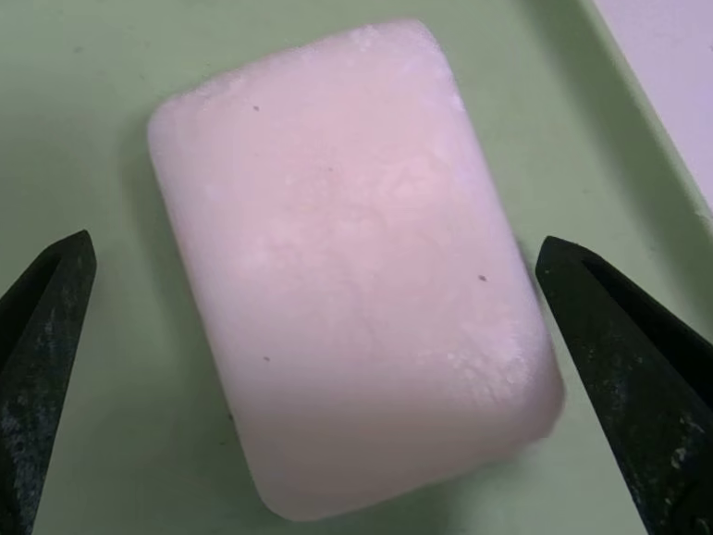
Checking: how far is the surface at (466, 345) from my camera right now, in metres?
The camera is 0.108 m from the surface at (466, 345).
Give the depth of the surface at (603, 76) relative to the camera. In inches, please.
About 5.7 in from the camera.
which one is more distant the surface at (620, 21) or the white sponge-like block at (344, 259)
The surface at (620, 21) sits farther back.
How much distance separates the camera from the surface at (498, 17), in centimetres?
Close to 14.5 cm.
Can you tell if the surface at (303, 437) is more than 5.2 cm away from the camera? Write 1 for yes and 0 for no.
1
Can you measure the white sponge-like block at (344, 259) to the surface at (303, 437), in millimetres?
Looks like 32 mm.
